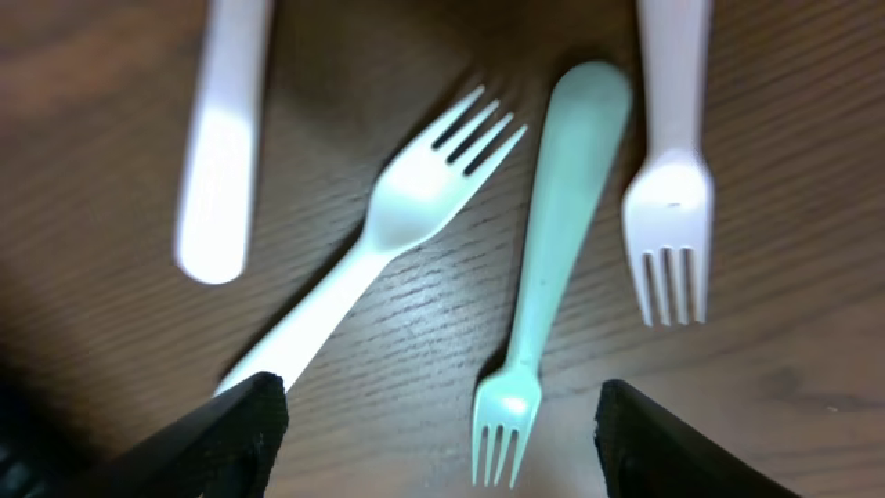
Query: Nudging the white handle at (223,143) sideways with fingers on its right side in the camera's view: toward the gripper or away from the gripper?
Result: away from the gripper
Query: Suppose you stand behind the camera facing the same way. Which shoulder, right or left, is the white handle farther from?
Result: right
